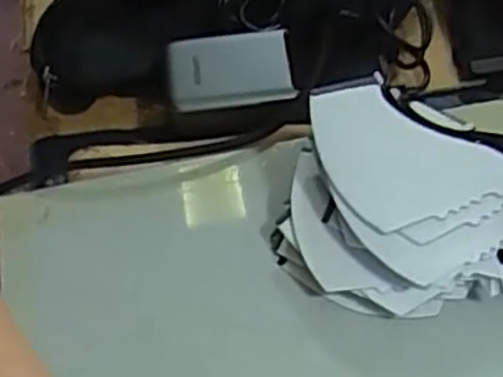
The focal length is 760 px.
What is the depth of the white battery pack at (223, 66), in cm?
44.4
